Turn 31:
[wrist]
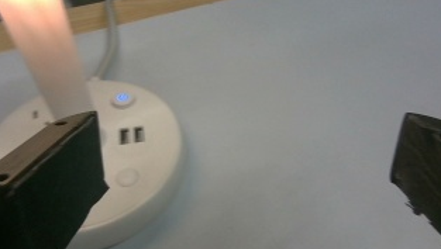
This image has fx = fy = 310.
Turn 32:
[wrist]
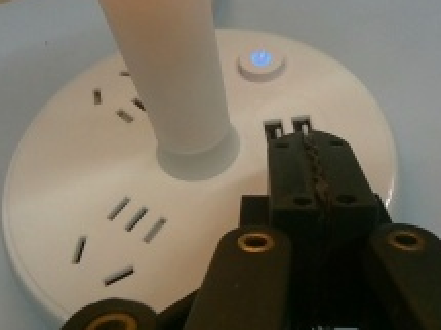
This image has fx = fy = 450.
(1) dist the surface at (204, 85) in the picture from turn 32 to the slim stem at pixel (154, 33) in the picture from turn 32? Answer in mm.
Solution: 19 millimetres.
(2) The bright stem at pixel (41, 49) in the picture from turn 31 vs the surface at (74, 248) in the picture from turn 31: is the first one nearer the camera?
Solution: Yep.
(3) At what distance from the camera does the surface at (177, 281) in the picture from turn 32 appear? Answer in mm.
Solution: 110 millimetres.
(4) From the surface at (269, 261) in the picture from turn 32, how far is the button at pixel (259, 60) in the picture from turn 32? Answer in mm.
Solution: 98 millimetres.
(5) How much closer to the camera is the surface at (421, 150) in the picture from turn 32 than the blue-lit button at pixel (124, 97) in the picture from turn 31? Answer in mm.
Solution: 52 millimetres.
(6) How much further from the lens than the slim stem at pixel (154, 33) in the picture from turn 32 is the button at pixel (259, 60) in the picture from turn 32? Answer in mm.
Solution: 60 millimetres.
